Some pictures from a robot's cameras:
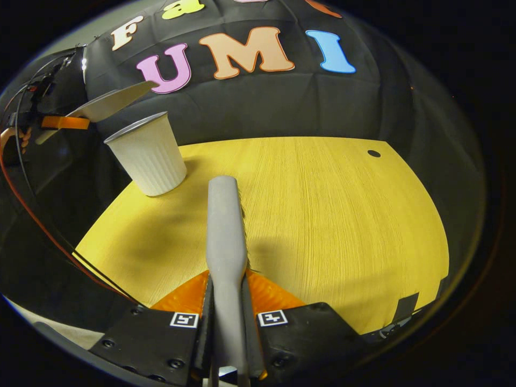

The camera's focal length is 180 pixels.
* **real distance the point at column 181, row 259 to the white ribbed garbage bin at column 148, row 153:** 336 mm
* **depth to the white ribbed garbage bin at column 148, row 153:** 397 mm
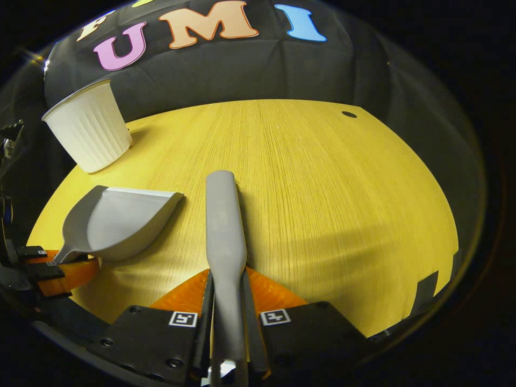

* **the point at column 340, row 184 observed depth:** 257 mm
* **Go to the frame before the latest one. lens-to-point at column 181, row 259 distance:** 301 mm
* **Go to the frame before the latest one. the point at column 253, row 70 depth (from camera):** 511 mm
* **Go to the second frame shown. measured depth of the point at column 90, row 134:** 227 mm
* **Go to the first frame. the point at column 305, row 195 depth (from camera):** 433 mm
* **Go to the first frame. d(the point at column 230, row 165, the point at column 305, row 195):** 303 mm
